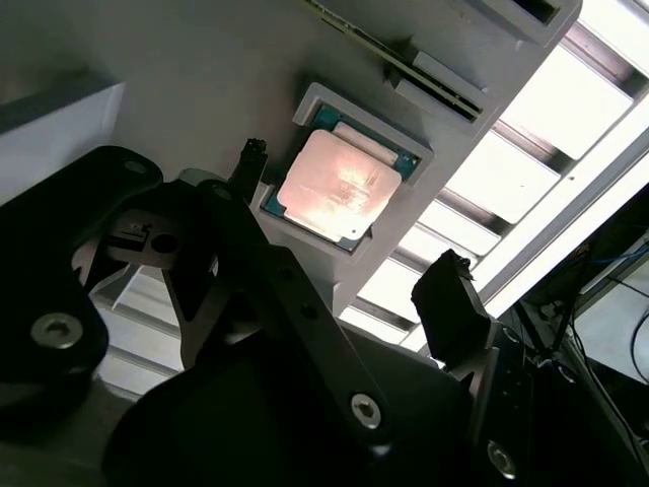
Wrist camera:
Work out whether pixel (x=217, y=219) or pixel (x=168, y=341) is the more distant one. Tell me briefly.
Of pixel (x=217, y=219) and pixel (x=168, y=341), the more distant from the viewpoint is pixel (x=168, y=341).

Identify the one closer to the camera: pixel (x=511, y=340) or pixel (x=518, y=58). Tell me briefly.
Between pixel (x=511, y=340) and pixel (x=518, y=58), the one that comes first in depth is pixel (x=511, y=340).

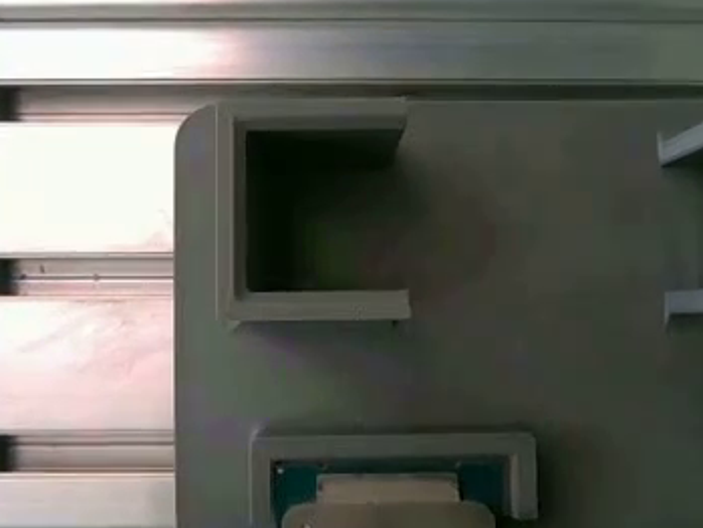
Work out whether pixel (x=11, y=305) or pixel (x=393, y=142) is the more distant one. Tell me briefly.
Of pixel (x=11, y=305) and pixel (x=393, y=142), the more distant from the viewpoint is pixel (x=11, y=305).

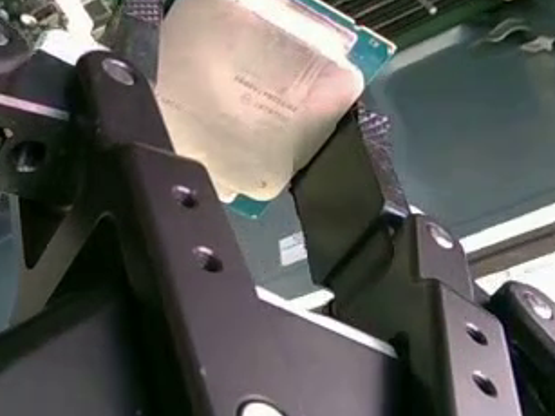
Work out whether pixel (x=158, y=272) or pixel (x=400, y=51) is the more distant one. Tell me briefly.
Of pixel (x=158, y=272) and pixel (x=400, y=51), the more distant from the viewpoint is pixel (x=400, y=51).

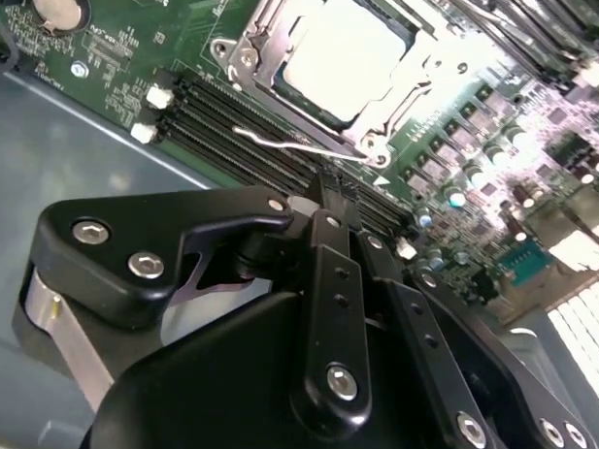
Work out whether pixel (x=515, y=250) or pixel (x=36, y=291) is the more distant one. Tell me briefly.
Of pixel (x=515, y=250) and pixel (x=36, y=291), the more distant from the viewpoint is pixel (x=515, y=250).

